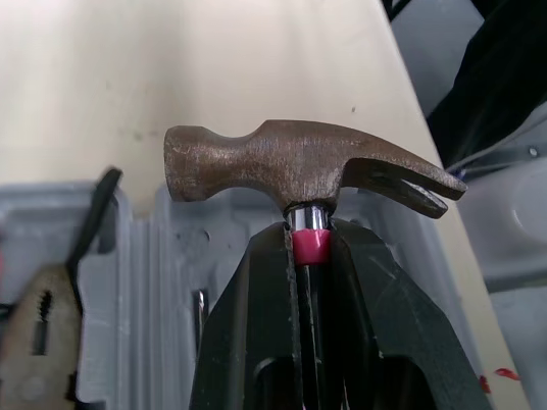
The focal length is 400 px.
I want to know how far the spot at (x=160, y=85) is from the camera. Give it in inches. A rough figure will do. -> 8
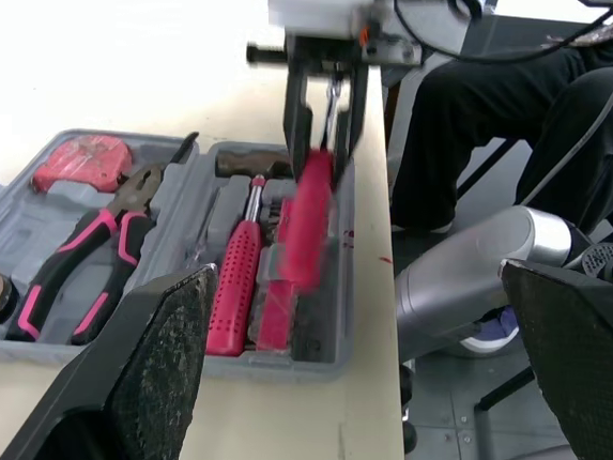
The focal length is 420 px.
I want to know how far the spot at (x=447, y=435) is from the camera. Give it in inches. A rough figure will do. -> 34
